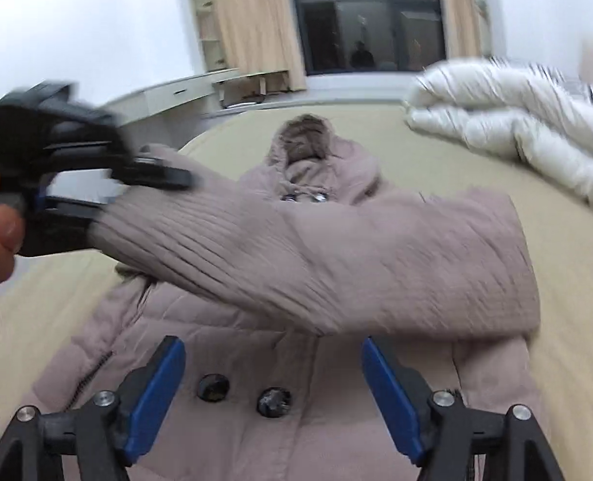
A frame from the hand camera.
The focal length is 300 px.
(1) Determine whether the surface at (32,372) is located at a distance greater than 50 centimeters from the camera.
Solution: Nope
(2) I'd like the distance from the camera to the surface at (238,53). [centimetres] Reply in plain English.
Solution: The surface at (238,53) appears at a camera distance of 264.1 centimeters.
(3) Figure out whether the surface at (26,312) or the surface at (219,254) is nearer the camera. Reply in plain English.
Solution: Weighing the surface at (219,254) against the surface at (26,312) for camera distance, the nearer is the surface at (219,254).
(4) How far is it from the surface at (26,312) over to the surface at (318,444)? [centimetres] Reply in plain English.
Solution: Between the surface at (26,312) and the surface at (318,444), the distance is 46.5 centimeters.
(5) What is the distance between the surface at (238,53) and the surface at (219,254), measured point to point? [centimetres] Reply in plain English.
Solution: Straight-line distance, the surface at (238,53) to the surface at (219,254): 321.5 centimeters.
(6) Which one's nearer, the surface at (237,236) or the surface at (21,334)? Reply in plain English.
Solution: The surface at (237,236) and the surface at (21,334) differ in depth, and the closer of them is the surface at (237,236).
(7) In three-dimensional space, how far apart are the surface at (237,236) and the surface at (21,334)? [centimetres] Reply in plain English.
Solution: Taking depth into account, the surface at (237,236) and the surface at (21,334) are 40.2 centimeters apart.
